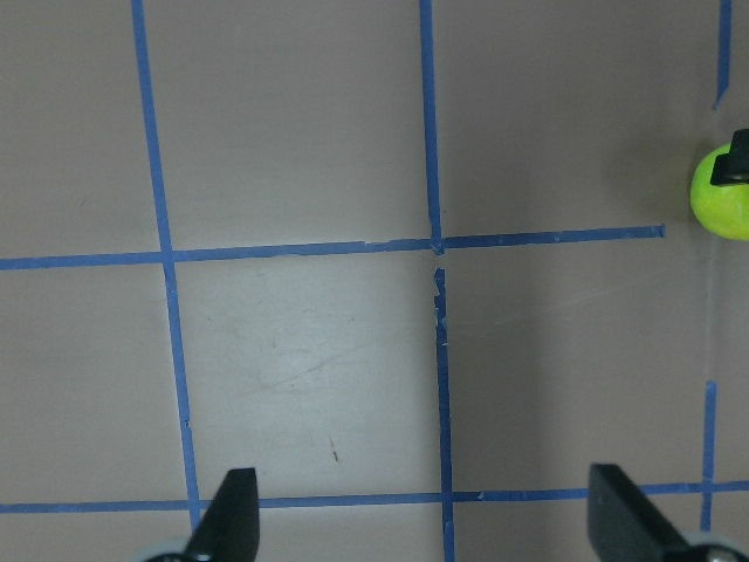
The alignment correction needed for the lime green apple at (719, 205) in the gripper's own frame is 24.7 centimetres to the right and 8.7 centimetres up.
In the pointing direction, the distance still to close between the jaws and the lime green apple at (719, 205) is 26.7 centimetres.
